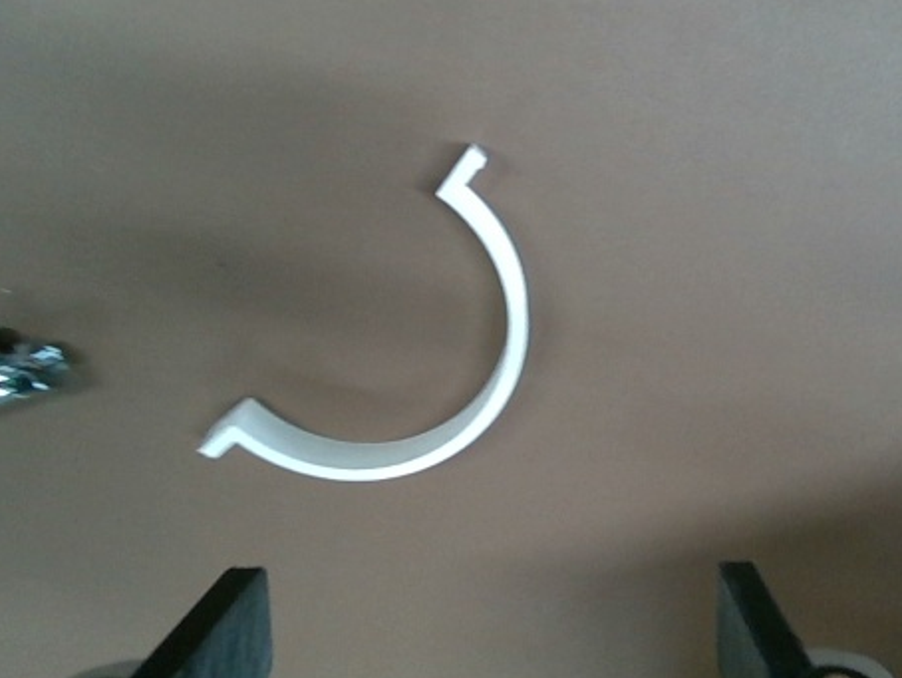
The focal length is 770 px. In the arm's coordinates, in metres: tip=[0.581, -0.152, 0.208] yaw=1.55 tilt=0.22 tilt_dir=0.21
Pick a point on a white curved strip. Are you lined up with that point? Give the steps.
White curved strip: at (497, 400)
Spot straight below the gripper: (498, 287)
Error right in the picture ≈ -0.003 m
Error up in the picture ≈ -0.050 m
Picture right, in the arm's axes = (cos(yaw), sin(yaw)) = (cos(1.55), sin(1.55)) = (0.021, 1.000)
Picture up, in the arm's axes = (-sin(yaw), cos(yaw)) = (-1.000, 0.021)
Move = error right · picture right + error up · picture up = -0.003 · (0.021, 1.000) + (-0.050) · (-1.000, 0.021) = (0.050, -0.004) m
New position = tip + move = (0.581, -0.152) + (0.050, -0.004) = (0.631, -0.156) m
Distance to move = √(0.050² + (-0.004)²) = 0.050 m
Lined up (within 0.02 m)? 0.050 ≥ 0.02, so no
